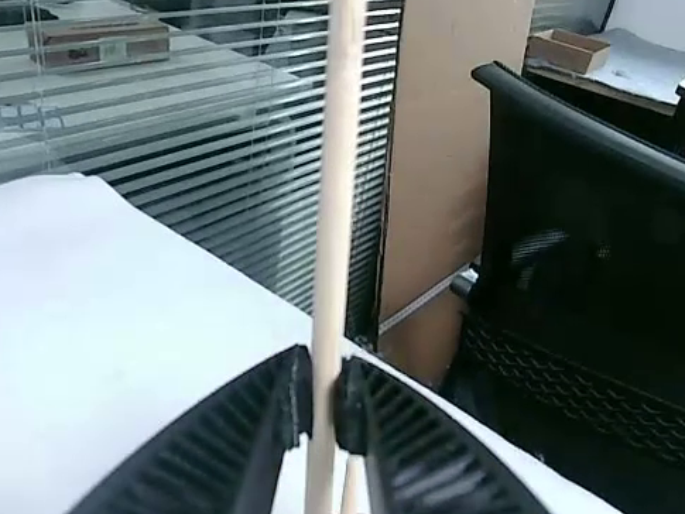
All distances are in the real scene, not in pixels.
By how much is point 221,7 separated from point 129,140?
21.4cm

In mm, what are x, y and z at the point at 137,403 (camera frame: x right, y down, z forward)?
(-138, 98, 431)

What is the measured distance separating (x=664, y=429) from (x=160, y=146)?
69.1cm

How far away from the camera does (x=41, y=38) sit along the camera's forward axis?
0.67 meters

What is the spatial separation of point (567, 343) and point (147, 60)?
1.971 feet

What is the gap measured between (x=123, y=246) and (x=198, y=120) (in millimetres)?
361

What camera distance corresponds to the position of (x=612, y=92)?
4.669ft

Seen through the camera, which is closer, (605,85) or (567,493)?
(567,493)

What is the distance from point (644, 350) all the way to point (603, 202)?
0.19 m

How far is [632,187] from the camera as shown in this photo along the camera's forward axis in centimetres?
53.4

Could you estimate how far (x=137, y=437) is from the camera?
409 millimetres

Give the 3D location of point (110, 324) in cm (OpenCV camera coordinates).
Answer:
(-17.6, 5.1, 48.9)

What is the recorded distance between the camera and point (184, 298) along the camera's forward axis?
52.4cm

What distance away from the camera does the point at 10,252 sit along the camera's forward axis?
1.774 ft

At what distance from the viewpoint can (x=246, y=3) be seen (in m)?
0.87

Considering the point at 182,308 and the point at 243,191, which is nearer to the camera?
the point at 182,308

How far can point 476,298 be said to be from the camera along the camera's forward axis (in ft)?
2.57

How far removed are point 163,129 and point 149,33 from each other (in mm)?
122

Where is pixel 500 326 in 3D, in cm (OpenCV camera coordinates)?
(19.0, 8.4, 76.1)

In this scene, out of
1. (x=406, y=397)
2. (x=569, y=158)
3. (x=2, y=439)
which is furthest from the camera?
(x=569, y=158)

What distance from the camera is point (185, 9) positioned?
31.54 inches

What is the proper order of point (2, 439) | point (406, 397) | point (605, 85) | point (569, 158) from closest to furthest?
1. point (406, 397)
2. point (2, 439)
3. point (569, 158)
4. point (605, 85)
